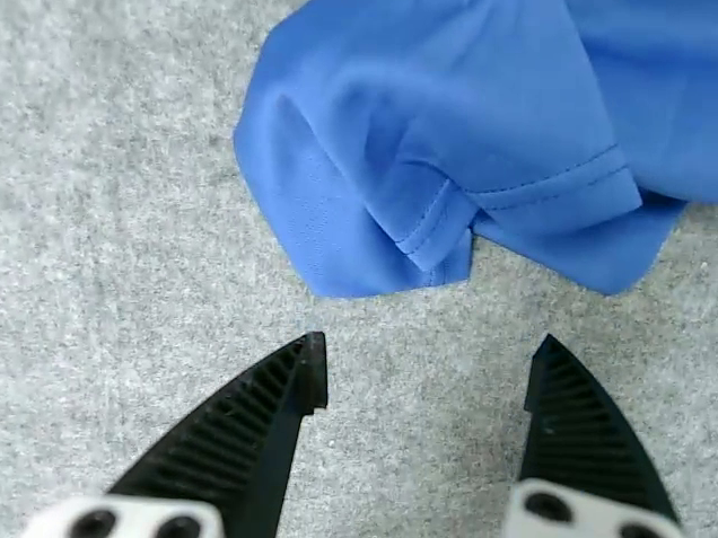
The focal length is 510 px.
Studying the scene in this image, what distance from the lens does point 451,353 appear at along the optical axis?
23.5cm

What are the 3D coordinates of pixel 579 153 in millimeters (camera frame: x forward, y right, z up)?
(150, 64, 33)

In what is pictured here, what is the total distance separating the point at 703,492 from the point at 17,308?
345 millimetres

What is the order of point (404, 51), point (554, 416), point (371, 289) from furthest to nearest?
point (371, 289)
point (404, 51)
point (554, 416)

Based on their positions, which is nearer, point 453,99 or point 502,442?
point 453,99

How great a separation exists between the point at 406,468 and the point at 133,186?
183 mm

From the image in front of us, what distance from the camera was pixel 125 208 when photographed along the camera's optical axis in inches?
8.12

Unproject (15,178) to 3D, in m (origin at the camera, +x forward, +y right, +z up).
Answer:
(0.201, -0.137, 0.036)

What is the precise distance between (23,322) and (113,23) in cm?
13.3

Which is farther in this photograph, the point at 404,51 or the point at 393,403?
the point at 393,403

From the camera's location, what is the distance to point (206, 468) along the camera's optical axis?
3.39 inches

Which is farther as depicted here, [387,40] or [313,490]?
[313,490]

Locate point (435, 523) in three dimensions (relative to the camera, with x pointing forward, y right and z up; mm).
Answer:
(271, 40, -133)

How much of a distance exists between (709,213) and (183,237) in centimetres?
21.7

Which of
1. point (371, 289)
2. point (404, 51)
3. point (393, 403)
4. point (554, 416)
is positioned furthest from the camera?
point (393, 403)

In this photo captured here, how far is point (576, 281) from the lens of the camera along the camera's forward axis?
217 mm

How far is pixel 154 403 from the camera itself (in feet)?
0.787

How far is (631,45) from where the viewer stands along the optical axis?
16.4cm

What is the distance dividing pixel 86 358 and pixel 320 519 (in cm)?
14.2

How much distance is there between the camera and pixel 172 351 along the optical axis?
9.06 inches

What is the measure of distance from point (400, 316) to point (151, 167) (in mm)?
120

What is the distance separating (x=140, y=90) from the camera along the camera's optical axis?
191mm

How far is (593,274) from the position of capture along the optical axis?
0.209m
